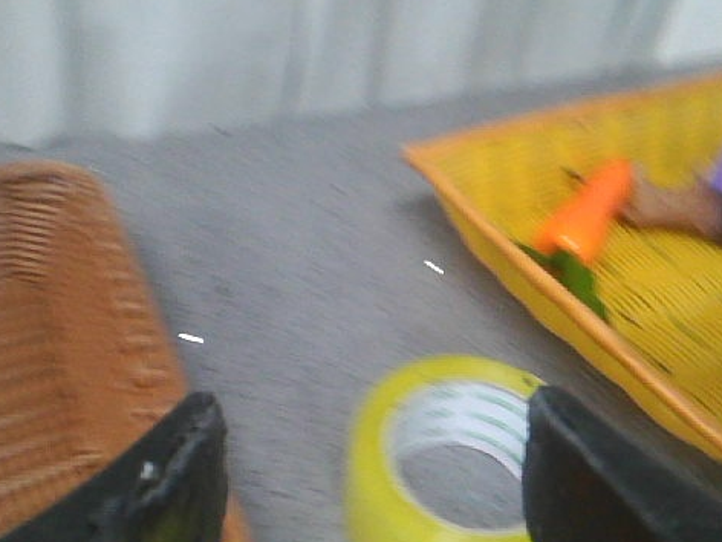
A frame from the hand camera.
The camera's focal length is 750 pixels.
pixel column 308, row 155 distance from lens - 57 cm
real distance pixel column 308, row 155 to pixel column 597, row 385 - 27 cm
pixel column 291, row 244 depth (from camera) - 49 cm
